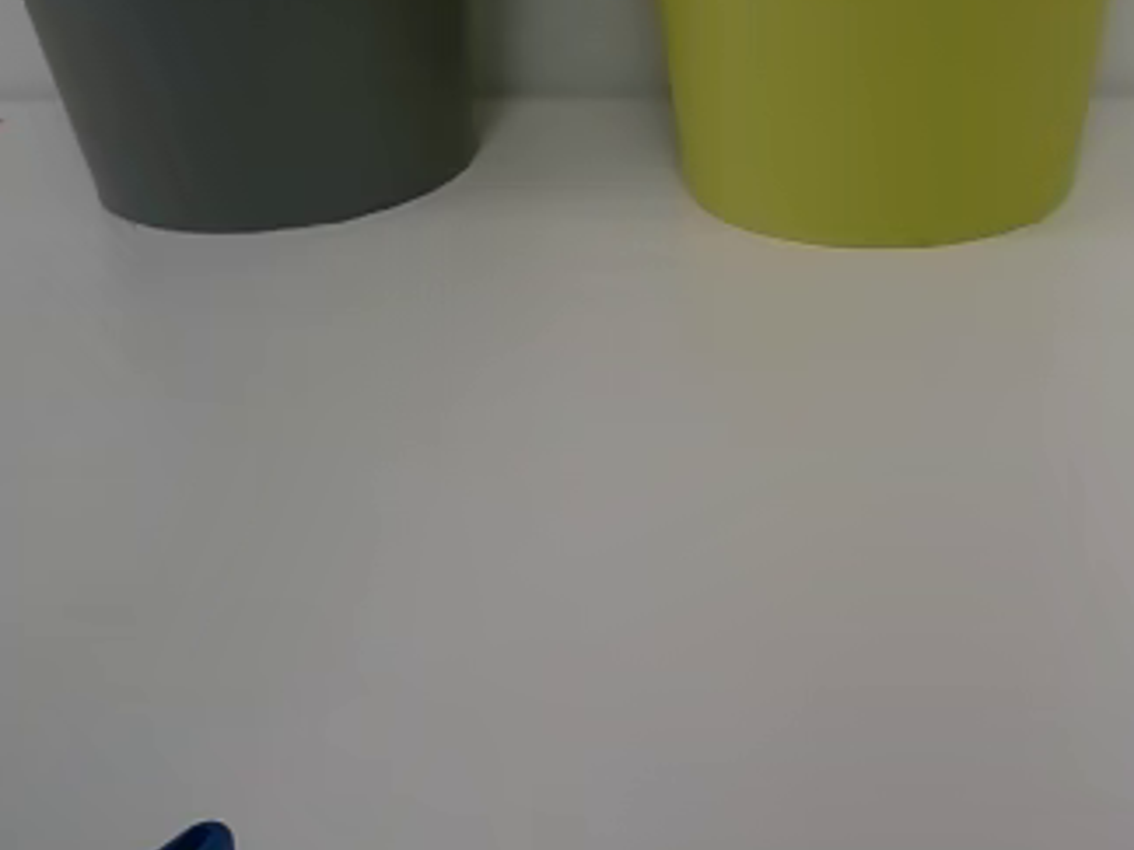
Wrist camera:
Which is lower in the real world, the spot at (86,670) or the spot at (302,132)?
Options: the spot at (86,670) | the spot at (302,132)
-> the spot at (86,670)
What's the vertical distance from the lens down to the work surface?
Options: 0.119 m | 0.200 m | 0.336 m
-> 0.200 m
